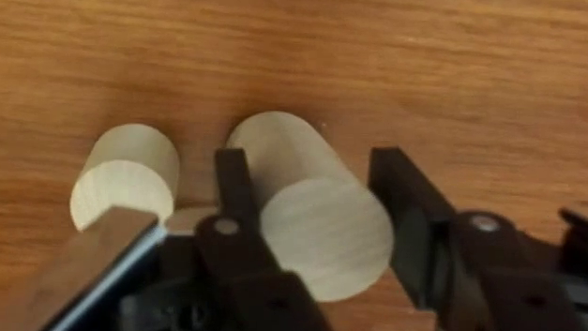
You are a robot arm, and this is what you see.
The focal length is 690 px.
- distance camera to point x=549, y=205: 23.5 cm
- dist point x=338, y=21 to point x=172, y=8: 5.0 cm
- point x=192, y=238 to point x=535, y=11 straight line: 13.9 cm
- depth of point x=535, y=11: 21.2 cm
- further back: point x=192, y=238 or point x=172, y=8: point x=172, y=8
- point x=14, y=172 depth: 22.0 cm
